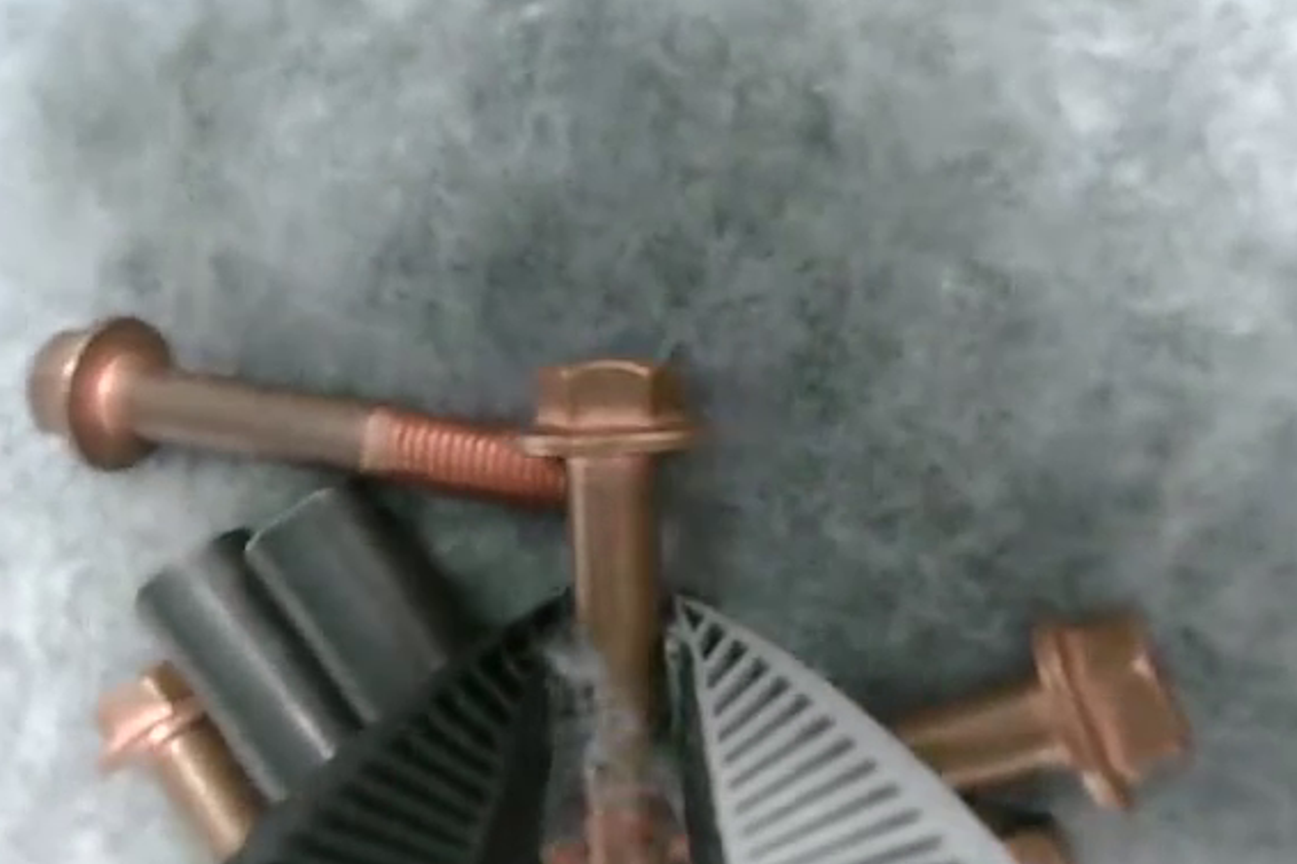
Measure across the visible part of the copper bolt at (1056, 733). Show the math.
True size ~ 2.2 cm
Edge pixels: (976, 787), (1157, 665)
Size in the image = sqrt((1157 - 976)**2 + (787 - 665)**2) = 218 px
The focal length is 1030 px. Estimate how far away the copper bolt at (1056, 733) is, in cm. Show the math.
Depth = focal length * true size / size in the image = 1030 * 2.2 / 218 = 10.4 cm
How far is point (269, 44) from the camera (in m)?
0.132
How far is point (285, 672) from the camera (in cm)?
12.8
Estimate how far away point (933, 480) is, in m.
0.115
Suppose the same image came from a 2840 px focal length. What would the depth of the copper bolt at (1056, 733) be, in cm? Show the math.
Depth = focal length * true size / size in the image = 2840 * 2.2 / 218 = 28.7 cm
